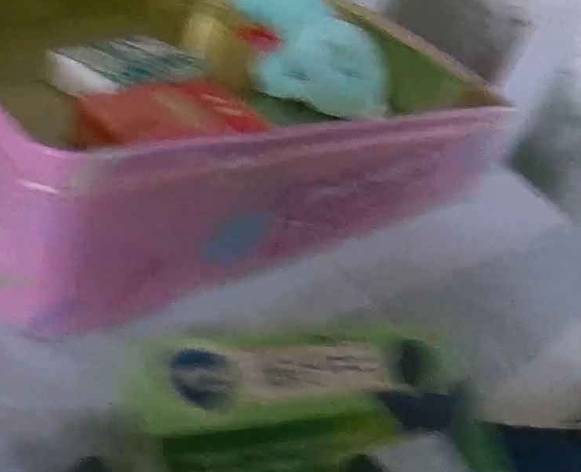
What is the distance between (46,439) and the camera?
0.150 m

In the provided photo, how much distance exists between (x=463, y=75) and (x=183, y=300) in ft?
0.832

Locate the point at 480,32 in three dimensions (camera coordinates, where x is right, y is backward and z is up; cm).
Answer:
(20.0, -56.8, 21.6)

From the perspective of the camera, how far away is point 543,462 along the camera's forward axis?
0.191m

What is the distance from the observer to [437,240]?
317 mm

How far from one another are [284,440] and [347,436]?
20 mm

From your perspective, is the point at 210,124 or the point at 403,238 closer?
the point at 210,124

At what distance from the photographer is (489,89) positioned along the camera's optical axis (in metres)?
0.354

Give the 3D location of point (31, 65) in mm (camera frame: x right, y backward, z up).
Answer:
(-151, -319, 108)

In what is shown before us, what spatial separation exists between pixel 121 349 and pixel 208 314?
38 mm

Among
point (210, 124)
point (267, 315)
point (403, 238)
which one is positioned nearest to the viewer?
point (267, 315)

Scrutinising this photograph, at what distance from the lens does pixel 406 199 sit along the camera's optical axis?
302mm

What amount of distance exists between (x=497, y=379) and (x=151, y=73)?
0.747 ft

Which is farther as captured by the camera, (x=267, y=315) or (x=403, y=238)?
(x=403, y=238)

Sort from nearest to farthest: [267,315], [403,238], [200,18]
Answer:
[267,315] < [403,238] < [200,18]

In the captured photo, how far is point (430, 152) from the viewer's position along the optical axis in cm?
28.4

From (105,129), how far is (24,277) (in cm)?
9.8

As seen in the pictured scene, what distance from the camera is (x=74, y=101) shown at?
252 mm

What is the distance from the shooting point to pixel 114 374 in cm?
17.7

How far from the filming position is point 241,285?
0.757ft

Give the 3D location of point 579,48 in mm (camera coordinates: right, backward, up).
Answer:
(265, -474, 179)

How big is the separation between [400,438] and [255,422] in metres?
0.047
